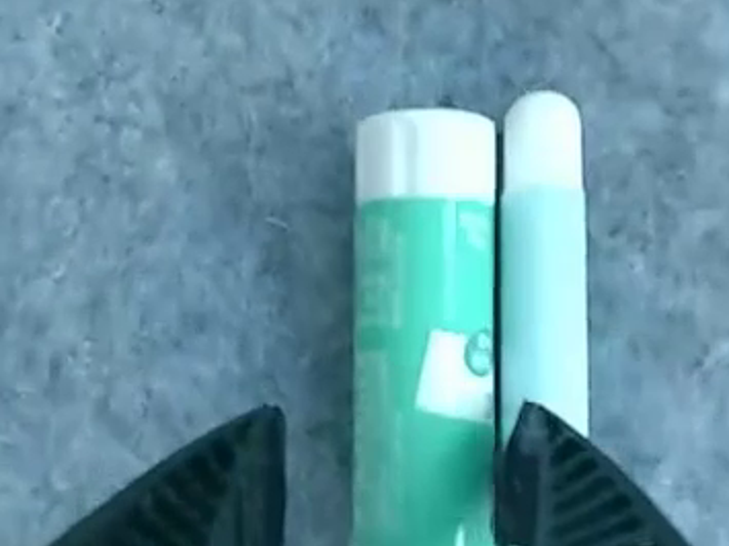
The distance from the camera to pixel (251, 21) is 14.2 centimeters.
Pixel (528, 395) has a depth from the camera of 12.8 centimeters.
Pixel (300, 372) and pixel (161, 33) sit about 5.7 centimeters from each other.
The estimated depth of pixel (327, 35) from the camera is 14.1 centimeters.
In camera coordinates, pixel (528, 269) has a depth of 12.9 centimeters.
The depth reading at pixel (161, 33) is 14.3 centimeters.
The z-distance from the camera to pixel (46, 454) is 13.9 centimeters.
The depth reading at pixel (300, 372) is 13.8 centimeters.
